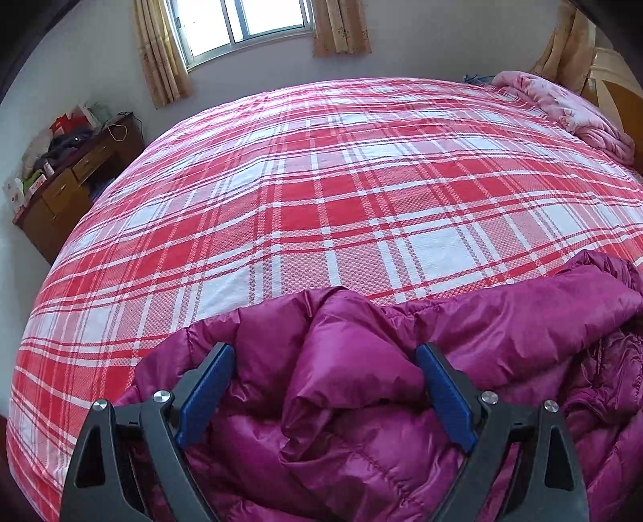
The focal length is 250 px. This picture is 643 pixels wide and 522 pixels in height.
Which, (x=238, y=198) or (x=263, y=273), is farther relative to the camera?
(x=238, y=198)

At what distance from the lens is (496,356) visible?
3.57 inches

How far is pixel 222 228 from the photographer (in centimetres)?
20.9

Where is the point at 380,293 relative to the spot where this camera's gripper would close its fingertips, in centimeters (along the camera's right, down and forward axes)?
(3.3, -2.5, 1.6)

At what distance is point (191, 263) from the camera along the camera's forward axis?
191 millimetres

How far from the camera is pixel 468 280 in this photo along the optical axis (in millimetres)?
141

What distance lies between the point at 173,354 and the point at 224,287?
72 millimetres

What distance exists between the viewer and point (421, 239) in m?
0.17

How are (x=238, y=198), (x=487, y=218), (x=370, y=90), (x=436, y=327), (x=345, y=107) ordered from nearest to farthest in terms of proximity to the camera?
(x=436, y=327) → (x=487, y=218) → (x=238, y=198) → (x=345, y=107) → (x=370, y=90)

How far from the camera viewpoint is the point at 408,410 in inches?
3.52

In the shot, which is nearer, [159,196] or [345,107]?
[159,196]

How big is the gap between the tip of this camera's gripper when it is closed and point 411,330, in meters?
0.05

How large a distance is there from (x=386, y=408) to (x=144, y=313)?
19.2cm

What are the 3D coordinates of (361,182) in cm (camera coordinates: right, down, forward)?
(3.3, -8.7, 21.7)

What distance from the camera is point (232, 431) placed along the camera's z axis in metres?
0.09

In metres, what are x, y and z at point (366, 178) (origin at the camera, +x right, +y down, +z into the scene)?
(0.039, -0.092, 0.220)

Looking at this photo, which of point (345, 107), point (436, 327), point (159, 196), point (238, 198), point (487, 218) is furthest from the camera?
point (345, 107)

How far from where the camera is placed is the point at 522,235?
153 millimetres

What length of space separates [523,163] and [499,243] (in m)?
0.18

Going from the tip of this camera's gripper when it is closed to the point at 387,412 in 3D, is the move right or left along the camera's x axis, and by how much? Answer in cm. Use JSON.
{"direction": "right", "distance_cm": 2.5}

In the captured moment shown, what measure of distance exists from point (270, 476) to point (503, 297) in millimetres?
140

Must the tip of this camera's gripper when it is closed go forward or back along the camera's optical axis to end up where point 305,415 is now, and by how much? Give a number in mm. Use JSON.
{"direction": "back", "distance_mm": 48}

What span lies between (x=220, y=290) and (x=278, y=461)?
0.405 feet

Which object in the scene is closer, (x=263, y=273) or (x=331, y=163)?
(x=263, y=273)

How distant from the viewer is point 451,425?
7.0cm

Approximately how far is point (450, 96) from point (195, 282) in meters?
0.62

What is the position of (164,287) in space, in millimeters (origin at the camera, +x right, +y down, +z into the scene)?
(-136, 9, 179)
